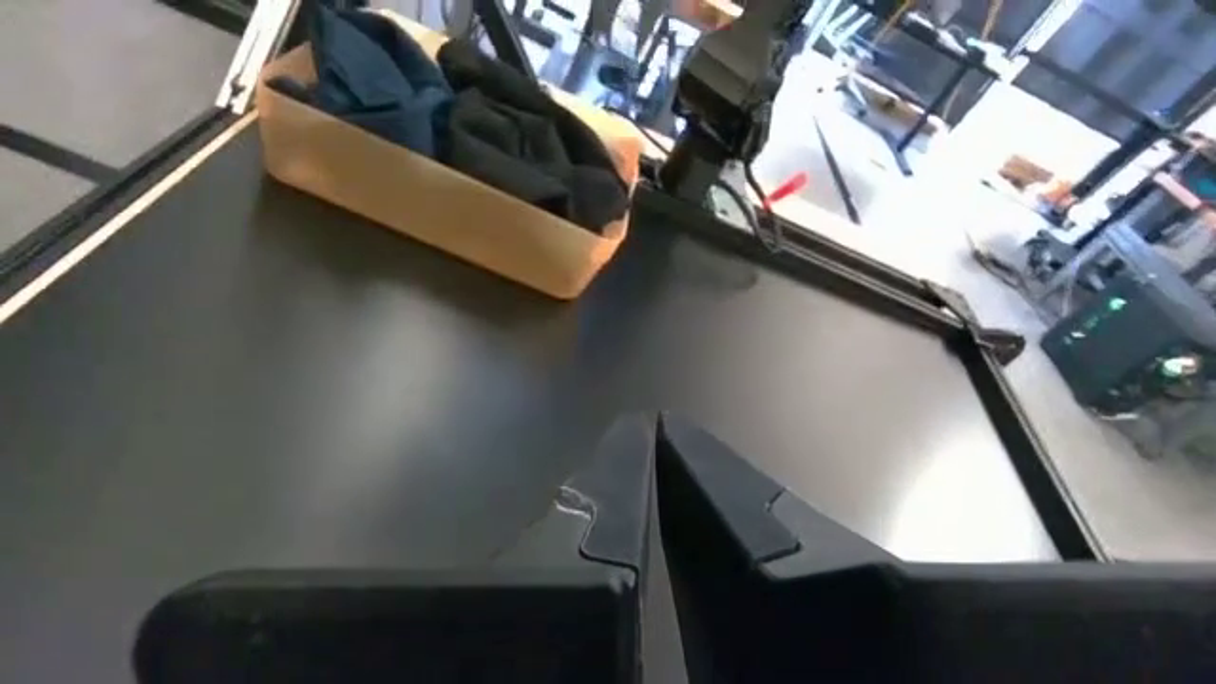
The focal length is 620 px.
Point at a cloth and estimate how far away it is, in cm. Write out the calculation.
Position in the image: (517, 141)
Edges: (455, 101), (626, 206)
Span in the image = sqrt((626 - 455)**2 + (206 - 101)**2) = 201 px
Real span ~ 13.6 cm
Depth = focal length * real span / span in the image = 620 * 13.6 / 201 = 42.0 cm
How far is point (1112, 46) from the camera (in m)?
3.82
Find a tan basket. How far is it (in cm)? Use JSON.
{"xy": [361, 171], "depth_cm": 40.0}
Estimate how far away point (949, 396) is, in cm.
60.2
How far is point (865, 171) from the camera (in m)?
3.77
